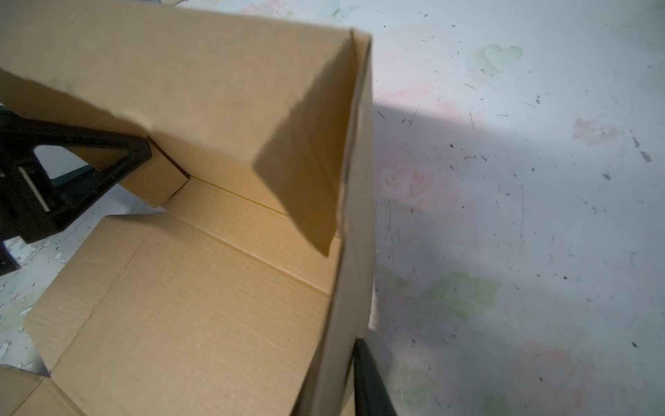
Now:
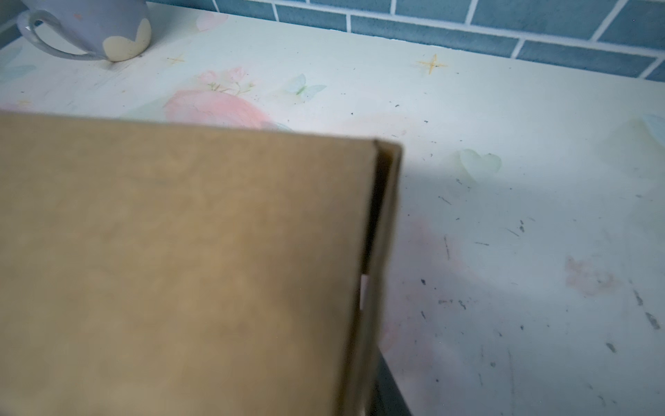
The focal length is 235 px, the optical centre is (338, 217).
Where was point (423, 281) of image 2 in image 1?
[451, 145]
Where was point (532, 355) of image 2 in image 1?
[540, 186]
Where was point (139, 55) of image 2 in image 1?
out of view
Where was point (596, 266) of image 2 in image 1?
[601, 122]
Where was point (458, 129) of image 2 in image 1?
[483, 28]
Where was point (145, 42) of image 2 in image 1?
out of view
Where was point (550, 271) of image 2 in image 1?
[560, 130]
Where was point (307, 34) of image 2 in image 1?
out of view
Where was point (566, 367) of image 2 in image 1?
[567, 192]
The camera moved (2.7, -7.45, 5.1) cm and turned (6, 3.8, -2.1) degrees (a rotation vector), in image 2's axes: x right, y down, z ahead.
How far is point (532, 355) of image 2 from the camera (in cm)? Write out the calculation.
Same point in image 1: (540, 186)
Lens distortion: small, but non-square pixels can throw off triangulation
Estimated depth: about 14.0 cm
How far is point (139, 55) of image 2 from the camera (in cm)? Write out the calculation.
Same point in image 1: out of view, so can't triangulate
Estimated depth: about 33.2 cm
